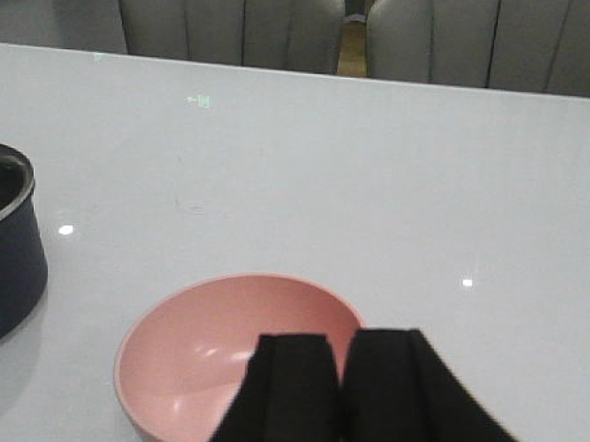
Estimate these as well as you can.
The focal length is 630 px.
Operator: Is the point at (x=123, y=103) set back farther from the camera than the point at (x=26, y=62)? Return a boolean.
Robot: false
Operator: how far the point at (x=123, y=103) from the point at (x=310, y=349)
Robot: 79.6cm
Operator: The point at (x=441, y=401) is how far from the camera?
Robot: 8.9cm
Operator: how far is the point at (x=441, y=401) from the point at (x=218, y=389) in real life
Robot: 30.7cm
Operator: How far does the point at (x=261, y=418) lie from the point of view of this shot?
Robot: 9.0cm
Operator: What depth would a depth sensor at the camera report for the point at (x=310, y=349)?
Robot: 10.7cm
